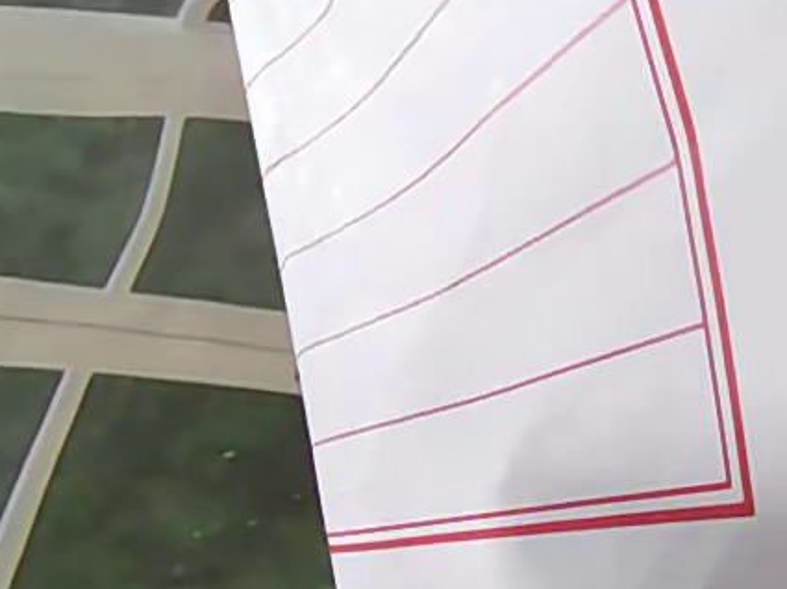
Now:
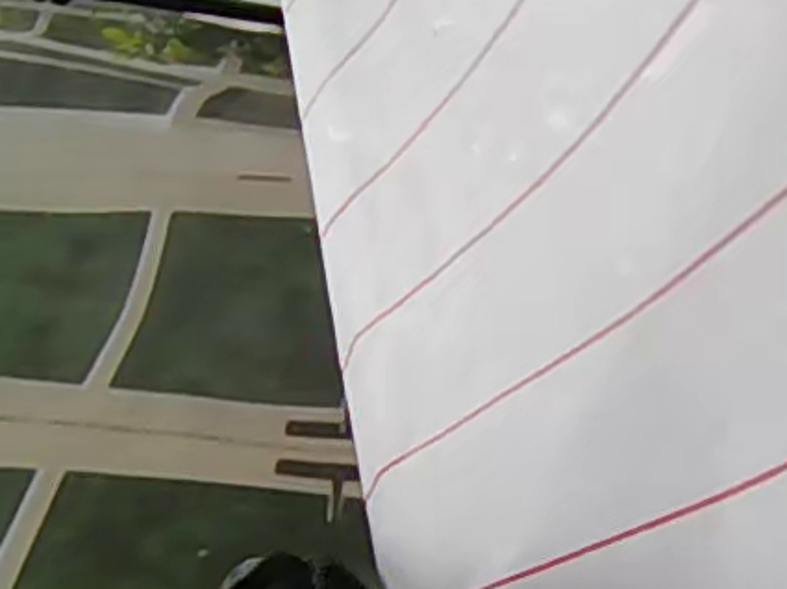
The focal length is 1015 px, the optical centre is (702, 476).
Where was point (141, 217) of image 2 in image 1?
[155, 122]
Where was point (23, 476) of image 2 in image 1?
[51, 377]
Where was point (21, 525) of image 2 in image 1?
[52, 424]
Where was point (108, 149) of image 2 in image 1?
[118, 52]
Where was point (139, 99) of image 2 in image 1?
[148, 1]
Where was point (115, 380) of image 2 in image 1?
[136, 285]
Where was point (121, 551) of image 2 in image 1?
[150, 450]
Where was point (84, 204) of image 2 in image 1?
[97, 108]
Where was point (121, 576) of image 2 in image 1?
[150, 475]
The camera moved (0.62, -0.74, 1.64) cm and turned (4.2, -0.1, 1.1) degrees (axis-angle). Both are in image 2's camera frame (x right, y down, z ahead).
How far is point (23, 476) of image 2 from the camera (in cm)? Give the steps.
In image 1: (51, 377)
Lens distortion: small
With the camera's turn undone = (51, 377) rotated by (-4.2, 0.1, -1.1) degrees = (55, 464)
Shift in x = 55 - 23 = 32 px
Pixels from centre = 55 - 702 = -647 px
Depth = (focal length * move right - pixels from centre * move ahead) / shift = (1015 * 0.62 - (-647) * 1.64) / 32 = (629.3 - (-1061.08)) / 32 = 1690.38 / 32 = 52.8 cm
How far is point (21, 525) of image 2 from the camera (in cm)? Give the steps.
In image 1: (52, 424)
Lens distortion: small
With the camera's turn undone = (52, 424) rotated by (-4.2, 0.1, -1.1) degrees = (55, 511)
Shift in x = 55 - 21 = 34 px
Pixels from centre = 55 - 702 = -647 px
Depth = (focal length * move right - pixels from centre * move ahead) / shift = (1015 * 0.62 - (-647) * 1.64) / 34 = (629.3 - (-1061.08)) / 34 = 1690.38 / 34 = 49.7 cm
